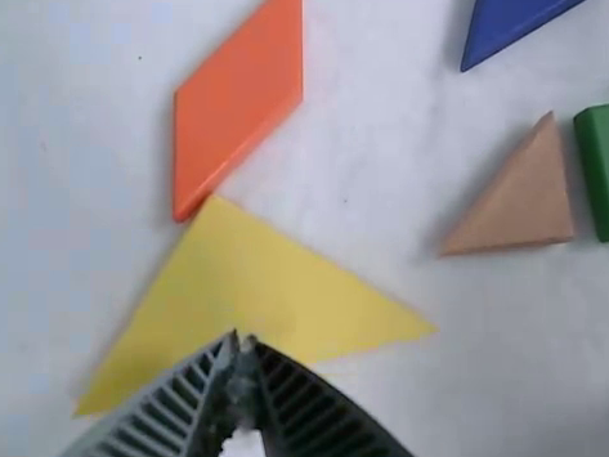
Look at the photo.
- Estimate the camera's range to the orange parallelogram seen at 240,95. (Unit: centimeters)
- 15.2 cm.
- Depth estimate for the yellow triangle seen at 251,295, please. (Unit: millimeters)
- 144 mm.
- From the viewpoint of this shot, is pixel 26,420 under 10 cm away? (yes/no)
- No.
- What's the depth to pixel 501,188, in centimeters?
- 15.0 cm.
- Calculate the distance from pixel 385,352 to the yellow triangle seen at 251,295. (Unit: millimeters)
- 38 mm.
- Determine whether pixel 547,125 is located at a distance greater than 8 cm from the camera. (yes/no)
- Yes.
